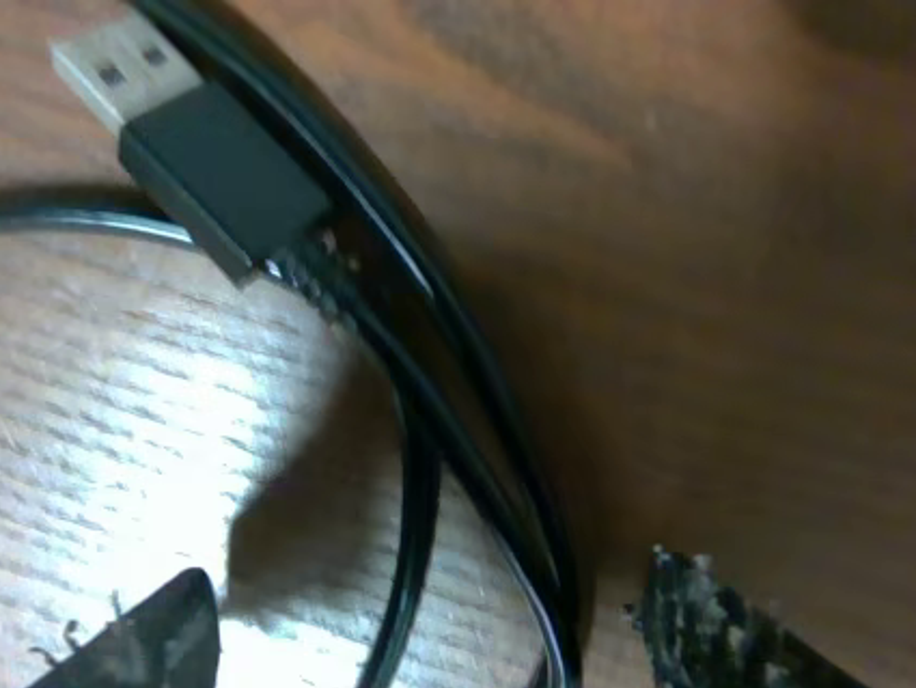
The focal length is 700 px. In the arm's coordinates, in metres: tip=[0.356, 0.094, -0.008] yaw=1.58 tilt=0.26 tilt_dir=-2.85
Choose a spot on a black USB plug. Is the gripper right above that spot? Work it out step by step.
Black USB plug: at (216, 171)
Where the gripper would land: (419, 622)
Error right in the picture ≈ -0.024 m
Error up in the picture ≈ 0.061 m
Picture right, in the arm's axes = (cos(yaw), sin(yaw)) = (cos(1.58), sin(1.58)) = (-0.009, 1.000)
Picture up, in the arm's axes = (-sin(yaw), cos(yaw)) = (-1.000, -0.009)
Move = error right * picture right + error up * picture up = -0.024 * (-0.009, 1.000) + 0.061 * (-1.000, -0.009) = (-0.061, -0.025) m
Goal = tip + move = (0.356, 0.094) + (-0.061, -0.025) = (0.295, 0.069) m
Distance to move = sqrt((-0.061)^2 + (-0.025)^2) = 0.066 m
Lined up (within 0.02 m)? 0.066 >= 0.02, so no
